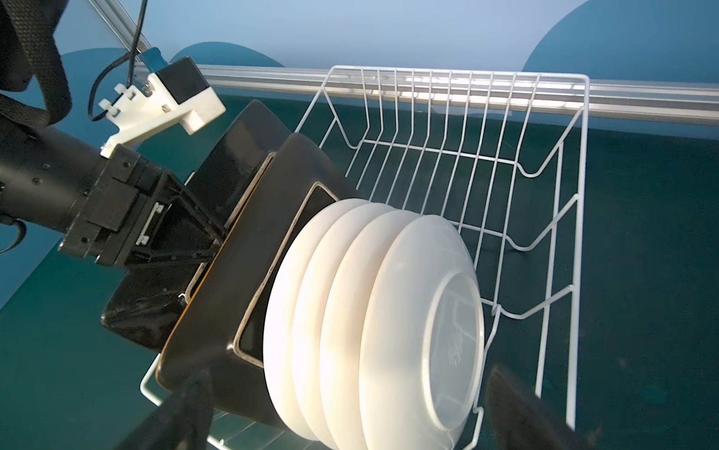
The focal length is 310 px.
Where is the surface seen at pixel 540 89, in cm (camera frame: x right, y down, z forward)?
(22.2, -15.6, 38.8)

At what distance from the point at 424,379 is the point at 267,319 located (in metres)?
0.116

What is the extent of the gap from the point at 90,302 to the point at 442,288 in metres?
0.566

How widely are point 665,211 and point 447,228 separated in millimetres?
296

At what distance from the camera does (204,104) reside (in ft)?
0.735

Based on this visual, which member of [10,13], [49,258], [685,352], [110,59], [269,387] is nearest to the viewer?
[10,13]

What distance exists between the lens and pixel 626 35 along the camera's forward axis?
1.186ft

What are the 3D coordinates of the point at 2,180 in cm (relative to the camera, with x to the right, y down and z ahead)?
(-21.7, -2.5, 17.3)

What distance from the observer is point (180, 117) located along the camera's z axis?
0.216m

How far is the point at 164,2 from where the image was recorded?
55.5 centimetres

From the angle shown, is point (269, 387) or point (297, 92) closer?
point (269, 387)

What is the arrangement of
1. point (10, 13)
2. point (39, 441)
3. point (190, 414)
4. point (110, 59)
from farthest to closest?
point (110, 59)
point (39, 441)
point (10, 13)
point (190, 414)

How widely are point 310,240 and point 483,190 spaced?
0.291m

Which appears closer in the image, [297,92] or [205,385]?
[205,385]

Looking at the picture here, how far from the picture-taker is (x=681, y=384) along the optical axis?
1.002ft

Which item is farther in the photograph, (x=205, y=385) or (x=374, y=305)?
(x=374, y=305)

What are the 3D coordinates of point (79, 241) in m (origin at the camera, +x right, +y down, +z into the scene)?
(-0.172, 0.009, 0.178)

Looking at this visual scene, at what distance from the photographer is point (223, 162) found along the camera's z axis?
10.01 inches

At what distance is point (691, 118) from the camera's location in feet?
1.165

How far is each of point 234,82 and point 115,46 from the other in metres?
0.308

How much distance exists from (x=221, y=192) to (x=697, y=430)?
44.8cm

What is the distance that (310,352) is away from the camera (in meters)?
0.210

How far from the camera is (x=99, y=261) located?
0.606ft
